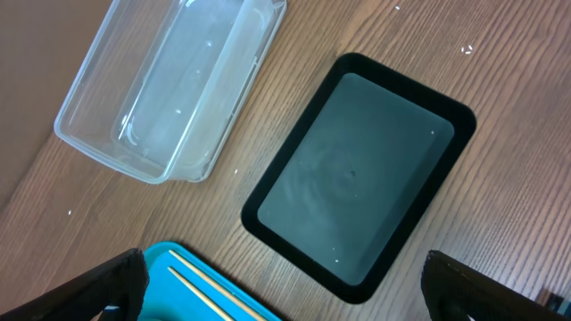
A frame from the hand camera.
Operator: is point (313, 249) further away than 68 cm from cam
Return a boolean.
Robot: false
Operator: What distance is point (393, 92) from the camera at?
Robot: Estimated at 38.9 cm.
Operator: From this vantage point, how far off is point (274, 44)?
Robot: Close to 44.0 cm.
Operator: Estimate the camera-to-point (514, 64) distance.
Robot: Approximately 36.6 cm.
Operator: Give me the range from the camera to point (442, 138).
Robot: Close to 37.0 cm.
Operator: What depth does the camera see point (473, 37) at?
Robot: 38.1 cm from the camera.
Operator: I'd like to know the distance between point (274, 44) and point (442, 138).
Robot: It's about 27.4 cm.
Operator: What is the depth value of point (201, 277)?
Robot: About 40.6 cm.
